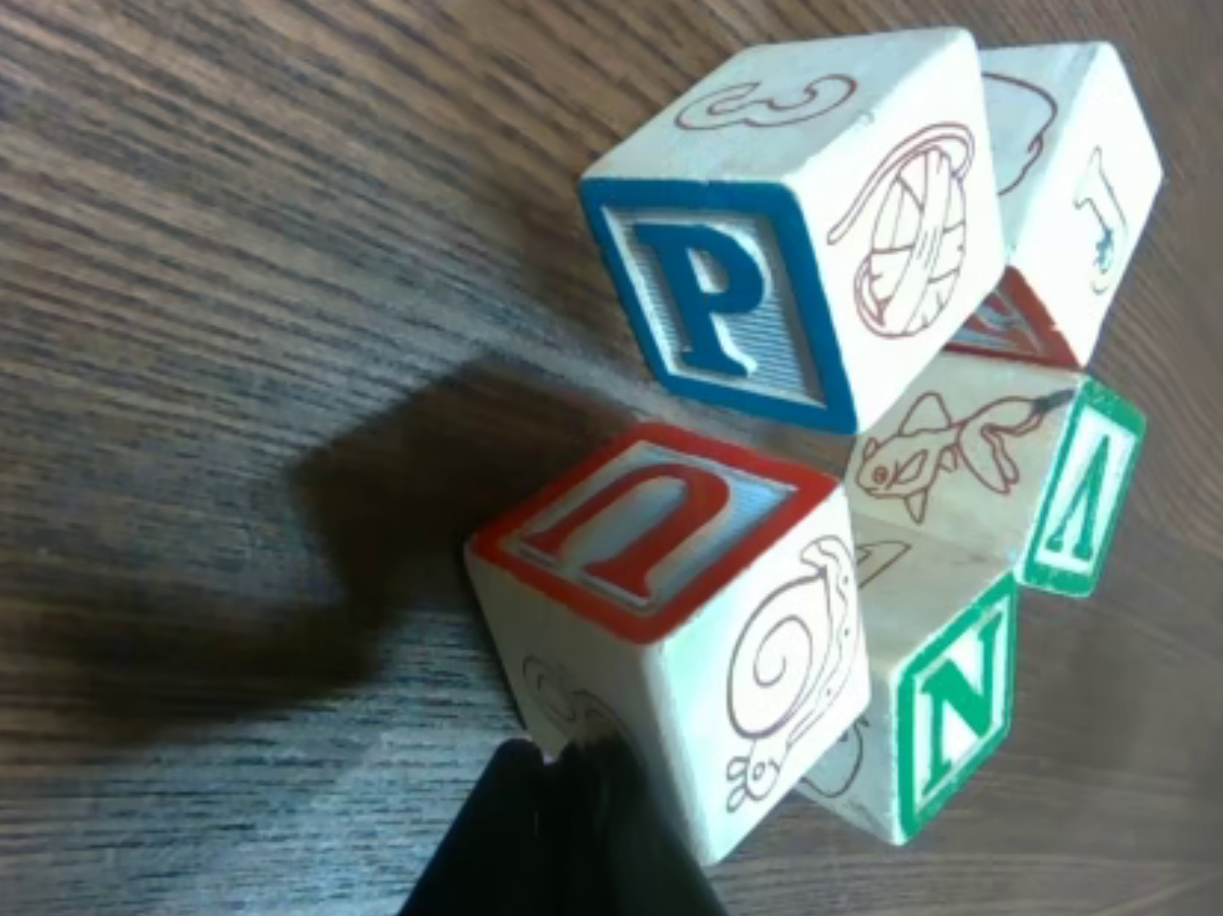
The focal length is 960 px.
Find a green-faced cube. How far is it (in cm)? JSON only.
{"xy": [997, 459], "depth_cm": 13.3}
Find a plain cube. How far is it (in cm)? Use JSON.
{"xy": [1076, 155], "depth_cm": 11.2}
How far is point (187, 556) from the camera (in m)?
0.084
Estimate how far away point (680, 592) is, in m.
0.086
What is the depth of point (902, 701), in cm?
11.4
